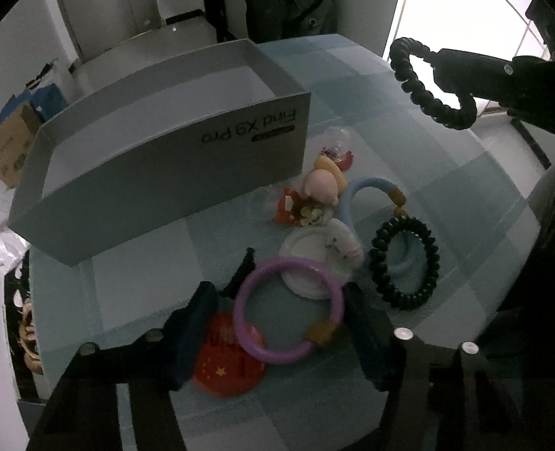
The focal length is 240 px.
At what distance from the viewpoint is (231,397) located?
9.7cm

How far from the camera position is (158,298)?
0.392 ft

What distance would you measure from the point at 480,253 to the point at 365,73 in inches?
8.76

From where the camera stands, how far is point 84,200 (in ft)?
0.303

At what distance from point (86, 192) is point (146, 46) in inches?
79.48

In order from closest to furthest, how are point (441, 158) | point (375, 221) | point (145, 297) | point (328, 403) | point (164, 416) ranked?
point (164, 416) < point (328, 403) < point (145, 297) < point (375, 221) < point (441, 158)

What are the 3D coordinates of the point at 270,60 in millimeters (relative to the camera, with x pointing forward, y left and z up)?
(124, 4, 101)

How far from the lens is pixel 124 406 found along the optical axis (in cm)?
8.8

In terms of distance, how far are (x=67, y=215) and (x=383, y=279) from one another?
16.4 centimetres

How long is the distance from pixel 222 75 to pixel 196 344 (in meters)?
0.184

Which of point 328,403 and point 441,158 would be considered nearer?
point 328,403

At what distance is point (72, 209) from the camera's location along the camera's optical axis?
0.301 feet

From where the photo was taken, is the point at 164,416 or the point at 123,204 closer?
the point at 164,416

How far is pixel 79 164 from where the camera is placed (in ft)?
0.502

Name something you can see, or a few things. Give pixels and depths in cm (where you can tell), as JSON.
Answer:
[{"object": "tan bead", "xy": [321, 333], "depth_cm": 9.9}, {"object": "teal-and-white checked tablecloth", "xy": [455, 211], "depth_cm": 14.4}, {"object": "white round disc", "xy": [305, 243], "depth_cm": 13.4}, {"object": "black spiral coil hair tie", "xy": [404, 262]}]

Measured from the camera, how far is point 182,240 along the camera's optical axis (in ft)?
0.446

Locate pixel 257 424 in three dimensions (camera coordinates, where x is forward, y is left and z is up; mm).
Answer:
(90, 10, -98)

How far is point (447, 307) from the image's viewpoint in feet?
0.375
